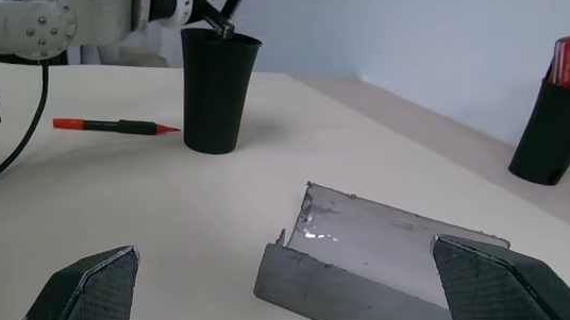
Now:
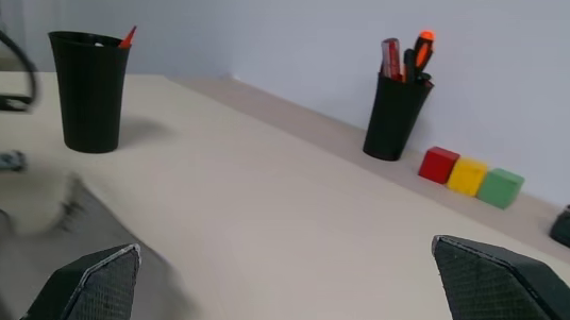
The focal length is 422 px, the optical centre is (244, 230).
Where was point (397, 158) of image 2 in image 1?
[554, 183]
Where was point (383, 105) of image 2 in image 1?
[545, 118]
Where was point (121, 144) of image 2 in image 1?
[240, 145]
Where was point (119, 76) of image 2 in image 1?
[244, 74]
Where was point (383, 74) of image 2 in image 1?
[550, 81]
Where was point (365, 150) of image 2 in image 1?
[512, 170]
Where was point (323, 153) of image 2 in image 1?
[461, 170]
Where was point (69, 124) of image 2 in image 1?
[190, 123]
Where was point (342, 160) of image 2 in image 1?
[484, 179]
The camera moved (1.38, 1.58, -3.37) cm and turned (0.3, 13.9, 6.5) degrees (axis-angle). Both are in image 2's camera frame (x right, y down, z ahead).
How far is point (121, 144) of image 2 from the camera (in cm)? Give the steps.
In image 1: (240, 145)
Lens distortion: small
Corrected for the turn = (240, 145) rotated by (-0.3, -13.9, -6.5) degrees = (126, 151)
Parallax in y = 151 − 144 = 7 px, too small to triangulate
Depth by eye ≈ 51.5 cm
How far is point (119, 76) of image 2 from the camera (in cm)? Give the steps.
In image 1: (244, 74)
Lens distortion: small
Corrected for the turn = (244, 74) rotated by (-0.3, -13.9, -6.5) degrees = (121, 78)
Parallax in x = 121 − 119 = 2 px, too small to triangulate
Depth by eye ≈ 45.1 cm
